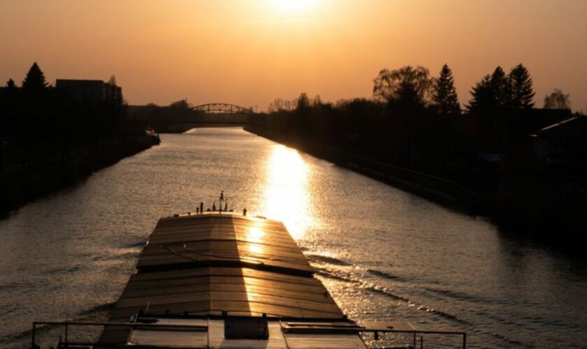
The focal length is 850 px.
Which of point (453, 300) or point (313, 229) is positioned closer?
point (453, 300)

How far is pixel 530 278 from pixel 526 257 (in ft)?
21.3

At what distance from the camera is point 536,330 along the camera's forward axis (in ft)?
99.6

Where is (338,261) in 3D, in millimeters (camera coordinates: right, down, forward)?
(2253, 4349, 42250)

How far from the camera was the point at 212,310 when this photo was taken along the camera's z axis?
72.2 feet

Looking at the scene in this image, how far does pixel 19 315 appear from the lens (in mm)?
29500

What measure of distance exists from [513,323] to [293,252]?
897cm

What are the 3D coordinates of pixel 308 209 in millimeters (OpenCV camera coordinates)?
(1168, 2743, 65688)

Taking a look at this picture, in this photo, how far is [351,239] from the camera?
164 feet

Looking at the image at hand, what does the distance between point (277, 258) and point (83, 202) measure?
36.0m

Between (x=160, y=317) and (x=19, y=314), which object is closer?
(x=160, y=317)

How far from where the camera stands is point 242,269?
27.9 m

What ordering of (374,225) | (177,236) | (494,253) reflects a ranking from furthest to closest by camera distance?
(374,225)
(494,253)
(177,236)

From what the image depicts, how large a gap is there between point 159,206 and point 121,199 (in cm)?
550

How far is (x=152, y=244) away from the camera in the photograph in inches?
1355

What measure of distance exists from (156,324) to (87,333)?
32.9 ft

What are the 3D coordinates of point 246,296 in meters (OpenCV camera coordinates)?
(-1.33, 3.46, 23.83)

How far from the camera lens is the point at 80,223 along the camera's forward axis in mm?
53188

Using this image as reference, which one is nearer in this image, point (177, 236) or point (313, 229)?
point (177, 236)

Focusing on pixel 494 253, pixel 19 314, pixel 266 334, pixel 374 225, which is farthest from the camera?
pixel 374 225

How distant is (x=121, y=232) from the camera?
49156 mm

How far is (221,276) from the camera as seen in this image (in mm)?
26312

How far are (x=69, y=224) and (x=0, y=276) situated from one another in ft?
55.0
